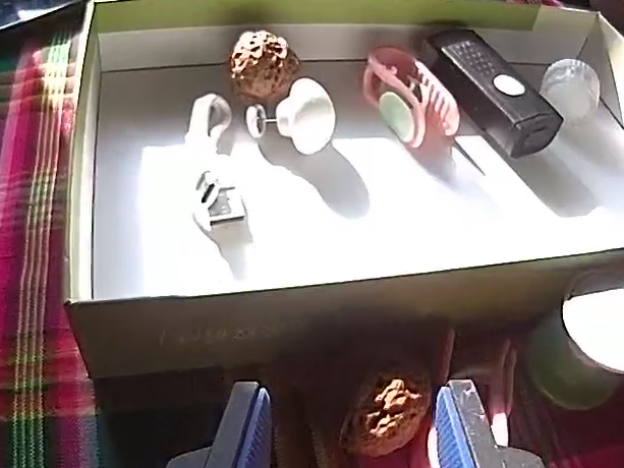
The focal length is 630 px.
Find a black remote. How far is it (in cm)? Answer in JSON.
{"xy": [491, 78], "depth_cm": 24.9}
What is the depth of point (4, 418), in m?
0.15
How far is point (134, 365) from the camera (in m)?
0.16
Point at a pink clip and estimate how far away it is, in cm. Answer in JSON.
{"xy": [414, 104], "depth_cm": 23.7}
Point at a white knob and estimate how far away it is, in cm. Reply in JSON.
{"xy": [307, 124], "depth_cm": 21.8}
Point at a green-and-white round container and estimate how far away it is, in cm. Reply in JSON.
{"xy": [598, 338], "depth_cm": 16.1}
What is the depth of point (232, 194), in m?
0.21
